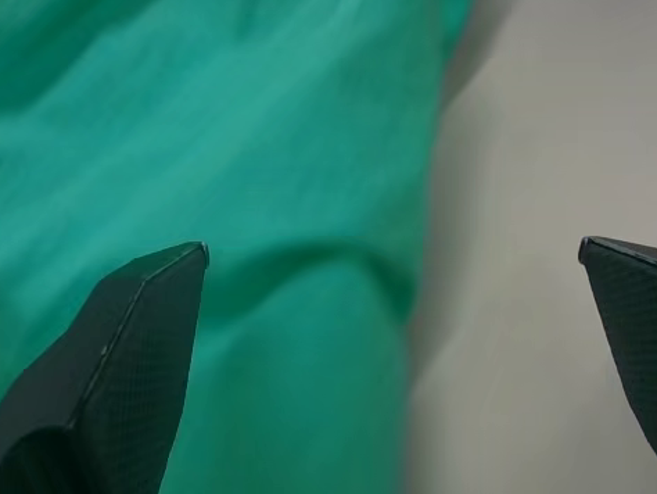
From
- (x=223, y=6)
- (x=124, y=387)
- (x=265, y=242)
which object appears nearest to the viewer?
(x=124, y=387)

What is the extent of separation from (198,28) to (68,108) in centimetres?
5.6

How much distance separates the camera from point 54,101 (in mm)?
199

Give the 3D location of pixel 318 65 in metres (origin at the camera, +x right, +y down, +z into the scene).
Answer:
(-0.003, -0.047, 0.139)

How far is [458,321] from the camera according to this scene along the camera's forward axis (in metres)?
0.133

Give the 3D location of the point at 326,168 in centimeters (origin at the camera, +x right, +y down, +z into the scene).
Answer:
(-0.1, -1.8, 12.5)

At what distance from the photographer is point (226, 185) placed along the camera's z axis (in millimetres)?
133

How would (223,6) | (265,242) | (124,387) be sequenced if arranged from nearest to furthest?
(124,387)
(265,242)
(223,6)

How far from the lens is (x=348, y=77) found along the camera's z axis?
13.4cm

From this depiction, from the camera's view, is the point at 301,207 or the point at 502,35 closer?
the point at 301,207

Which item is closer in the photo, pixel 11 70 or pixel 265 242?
pixel 265 242

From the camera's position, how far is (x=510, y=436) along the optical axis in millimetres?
113

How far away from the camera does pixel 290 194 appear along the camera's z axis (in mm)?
123

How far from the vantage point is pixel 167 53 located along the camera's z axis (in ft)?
0.628

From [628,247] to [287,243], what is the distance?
65mm

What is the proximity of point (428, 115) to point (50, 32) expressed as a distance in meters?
0.155

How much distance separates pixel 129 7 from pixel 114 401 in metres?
0.184

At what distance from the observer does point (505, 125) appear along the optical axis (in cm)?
16.8

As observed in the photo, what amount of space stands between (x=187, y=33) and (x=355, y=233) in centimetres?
11.8

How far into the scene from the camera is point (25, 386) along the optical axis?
62 mm

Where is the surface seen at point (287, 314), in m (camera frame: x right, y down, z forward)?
(-0.008, 0.014, 0.113)

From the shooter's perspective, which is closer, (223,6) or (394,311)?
(394,311)

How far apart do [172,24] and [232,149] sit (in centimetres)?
8.5
